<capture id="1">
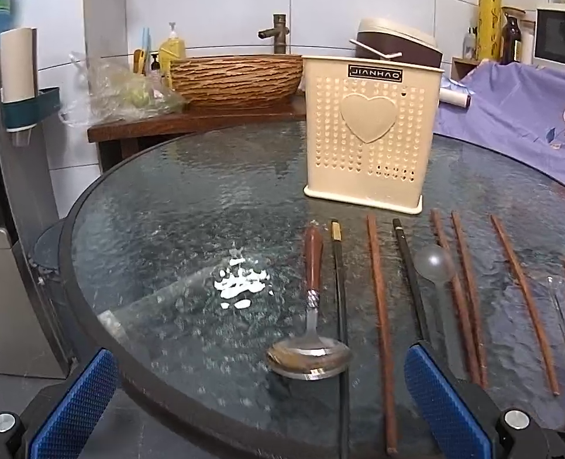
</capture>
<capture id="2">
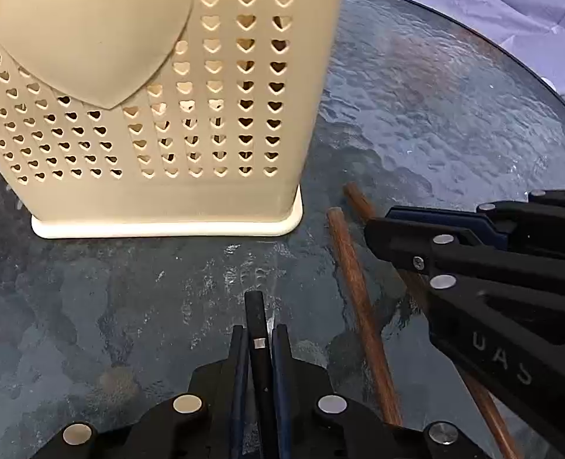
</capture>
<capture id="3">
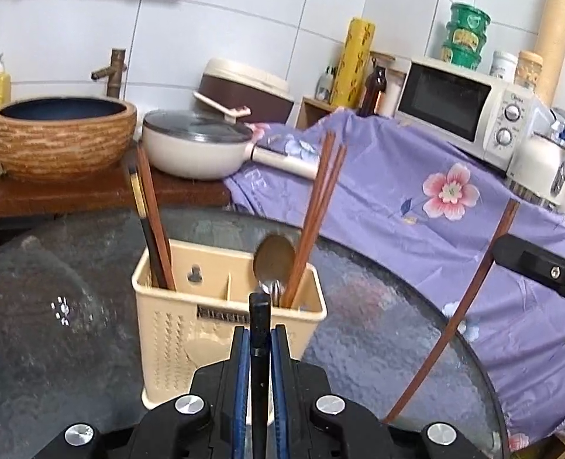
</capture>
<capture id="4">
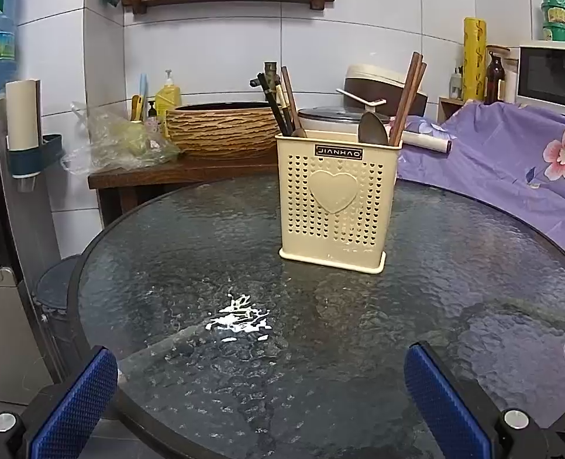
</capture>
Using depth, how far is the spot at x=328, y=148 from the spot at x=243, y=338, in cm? 21.7
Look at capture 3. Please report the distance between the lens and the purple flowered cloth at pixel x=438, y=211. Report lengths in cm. 88.5
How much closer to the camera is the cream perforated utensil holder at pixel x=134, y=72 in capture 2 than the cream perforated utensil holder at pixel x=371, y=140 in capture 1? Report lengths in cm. 26.2
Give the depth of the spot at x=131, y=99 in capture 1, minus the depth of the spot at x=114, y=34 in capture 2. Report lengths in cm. 77.6
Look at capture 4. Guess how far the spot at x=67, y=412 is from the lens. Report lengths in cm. 6.7
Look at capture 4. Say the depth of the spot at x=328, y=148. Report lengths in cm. 38.3
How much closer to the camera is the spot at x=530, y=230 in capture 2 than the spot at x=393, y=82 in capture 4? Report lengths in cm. 100.6
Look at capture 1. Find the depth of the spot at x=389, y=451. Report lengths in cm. 14.0
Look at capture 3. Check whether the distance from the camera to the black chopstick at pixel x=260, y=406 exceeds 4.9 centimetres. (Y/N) Y
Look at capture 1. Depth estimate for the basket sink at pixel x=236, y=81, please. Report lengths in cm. 83.6
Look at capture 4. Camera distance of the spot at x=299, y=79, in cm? 129.2
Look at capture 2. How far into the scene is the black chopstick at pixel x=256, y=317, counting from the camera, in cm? 13.0
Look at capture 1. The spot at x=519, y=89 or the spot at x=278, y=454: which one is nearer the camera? spot at x=278, y=454
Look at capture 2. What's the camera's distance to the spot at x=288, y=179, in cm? 13.4
